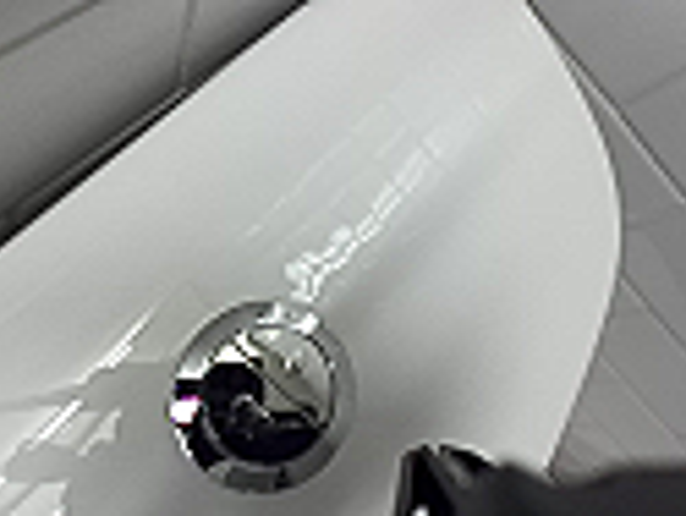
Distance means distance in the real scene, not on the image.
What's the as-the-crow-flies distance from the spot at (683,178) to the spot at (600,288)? 133 mm
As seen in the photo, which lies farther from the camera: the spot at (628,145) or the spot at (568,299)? The spot at (628,145)
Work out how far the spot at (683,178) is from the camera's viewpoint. 301 mm
